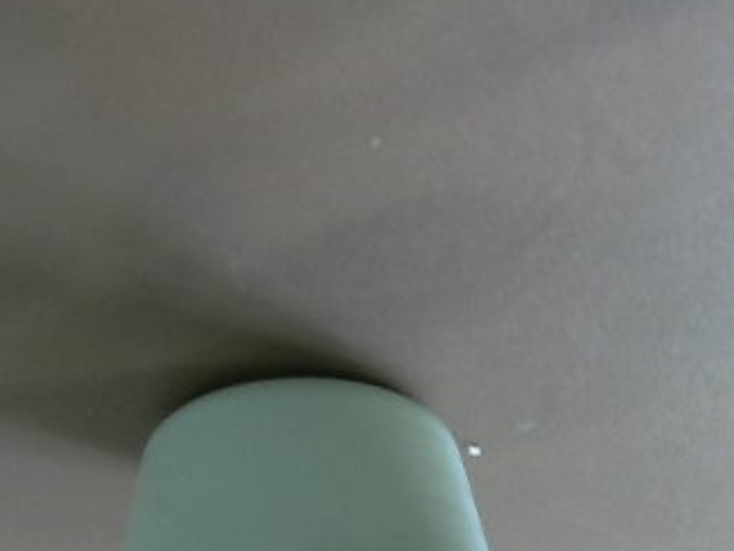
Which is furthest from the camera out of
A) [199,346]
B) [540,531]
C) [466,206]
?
[540,531]

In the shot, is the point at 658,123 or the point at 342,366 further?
the point at 342,366

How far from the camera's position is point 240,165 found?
0.442 feet

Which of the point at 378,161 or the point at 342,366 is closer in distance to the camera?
the point at 378,161

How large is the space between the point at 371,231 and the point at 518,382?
0.170 ft

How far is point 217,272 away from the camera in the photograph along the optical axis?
153mm

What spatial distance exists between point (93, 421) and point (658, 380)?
100 mm

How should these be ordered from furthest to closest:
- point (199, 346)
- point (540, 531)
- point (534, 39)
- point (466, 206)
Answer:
point (540, 531) → point (199, 346) → point (466, 206) → point (534, 39)

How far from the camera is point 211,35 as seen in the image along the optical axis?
0.12m

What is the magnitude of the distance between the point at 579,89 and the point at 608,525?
13.9cm

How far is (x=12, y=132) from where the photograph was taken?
0.13 metres

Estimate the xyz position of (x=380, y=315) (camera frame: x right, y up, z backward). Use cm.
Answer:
(0.2, -0.6, -16.6)

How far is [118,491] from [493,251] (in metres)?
0.10

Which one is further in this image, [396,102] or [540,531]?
[540,531]

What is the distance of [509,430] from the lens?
0.20 metres

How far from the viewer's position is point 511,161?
13.8 centimetres

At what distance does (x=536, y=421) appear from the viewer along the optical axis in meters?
0.20

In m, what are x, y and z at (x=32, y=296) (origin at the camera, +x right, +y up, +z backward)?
(-0.051, -0.003, -0.155)

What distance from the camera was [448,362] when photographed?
0.18m

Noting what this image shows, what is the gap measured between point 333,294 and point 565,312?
3.7cm

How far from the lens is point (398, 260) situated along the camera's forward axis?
15.4cm

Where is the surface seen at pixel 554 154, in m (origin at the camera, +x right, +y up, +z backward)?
(0.024, 0.016, -0.138)

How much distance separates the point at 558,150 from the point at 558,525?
126 mm
